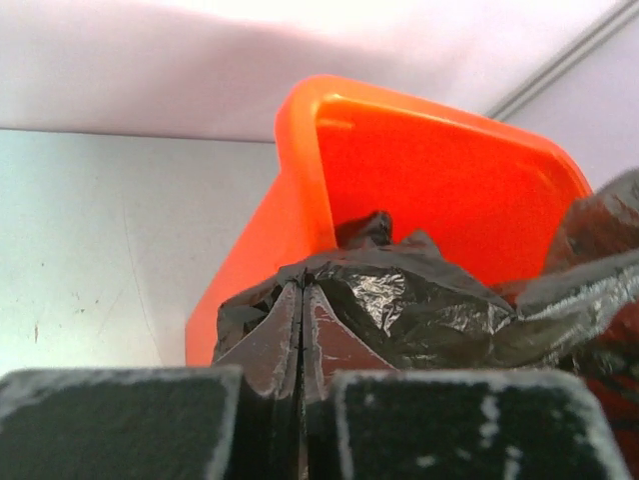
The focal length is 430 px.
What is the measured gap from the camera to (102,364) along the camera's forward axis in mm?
470

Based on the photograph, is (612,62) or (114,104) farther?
(612,62)

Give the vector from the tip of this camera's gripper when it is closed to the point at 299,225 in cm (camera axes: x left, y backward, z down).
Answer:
(0.5, -7.0, -2.6)

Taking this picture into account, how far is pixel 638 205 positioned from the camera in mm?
260

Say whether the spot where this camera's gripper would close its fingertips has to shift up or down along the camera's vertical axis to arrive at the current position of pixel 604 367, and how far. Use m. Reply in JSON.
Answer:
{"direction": "down", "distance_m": 0.076}

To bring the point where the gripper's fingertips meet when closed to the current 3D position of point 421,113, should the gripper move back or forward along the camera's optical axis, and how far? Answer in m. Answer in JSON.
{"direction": "forward", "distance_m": 0.152}

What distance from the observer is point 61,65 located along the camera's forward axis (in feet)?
1.552

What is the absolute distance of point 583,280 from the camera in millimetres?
203

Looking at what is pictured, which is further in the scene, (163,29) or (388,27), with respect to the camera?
(388,27)

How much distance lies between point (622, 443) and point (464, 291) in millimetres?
261

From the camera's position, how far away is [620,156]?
0.743m

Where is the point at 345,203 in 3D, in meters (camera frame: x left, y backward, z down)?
(-0.022, -0.367, -0.031)

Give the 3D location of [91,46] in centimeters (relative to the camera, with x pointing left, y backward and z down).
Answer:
(25.3, -46.5, -21.4)

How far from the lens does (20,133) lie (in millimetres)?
536

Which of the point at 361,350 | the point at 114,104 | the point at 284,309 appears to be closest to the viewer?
the point at 361,350

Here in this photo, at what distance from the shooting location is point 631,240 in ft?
0.828

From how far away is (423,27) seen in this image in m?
0.612

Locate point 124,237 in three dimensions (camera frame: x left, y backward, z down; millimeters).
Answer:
(252, -545, -3)

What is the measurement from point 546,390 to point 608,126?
0.893m

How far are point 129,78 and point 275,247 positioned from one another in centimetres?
37.2

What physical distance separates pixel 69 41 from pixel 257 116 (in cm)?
27.7

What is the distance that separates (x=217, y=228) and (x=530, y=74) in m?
0.659

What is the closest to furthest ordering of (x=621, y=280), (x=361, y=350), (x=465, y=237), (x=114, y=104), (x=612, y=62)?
(x=361, y=350)
(x=621, y=280)
(x=465, y=237)
(x=114, y=104)
(x=612, y=62)

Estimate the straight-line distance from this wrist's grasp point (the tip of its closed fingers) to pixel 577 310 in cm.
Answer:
12.9

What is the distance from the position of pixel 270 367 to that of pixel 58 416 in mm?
49

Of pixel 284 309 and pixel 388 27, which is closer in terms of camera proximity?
pixel 284 309

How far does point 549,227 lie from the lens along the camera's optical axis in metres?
0.395
